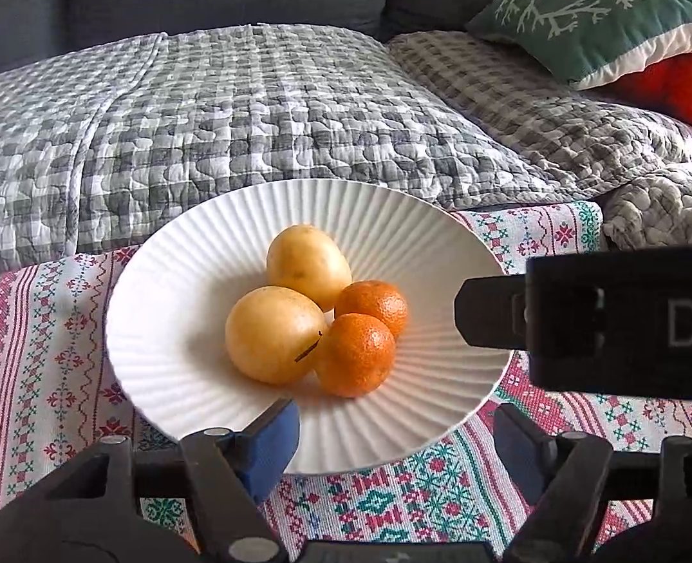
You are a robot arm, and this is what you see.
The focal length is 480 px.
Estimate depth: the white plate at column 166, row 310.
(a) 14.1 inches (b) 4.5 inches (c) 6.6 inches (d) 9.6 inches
d
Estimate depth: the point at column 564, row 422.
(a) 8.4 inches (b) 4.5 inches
a
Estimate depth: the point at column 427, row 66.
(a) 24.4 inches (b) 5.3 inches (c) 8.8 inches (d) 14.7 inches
a
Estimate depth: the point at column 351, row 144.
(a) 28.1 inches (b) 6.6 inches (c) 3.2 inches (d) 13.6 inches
d
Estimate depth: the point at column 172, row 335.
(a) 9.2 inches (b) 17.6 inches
a
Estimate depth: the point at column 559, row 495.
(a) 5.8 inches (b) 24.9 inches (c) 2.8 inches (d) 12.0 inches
c
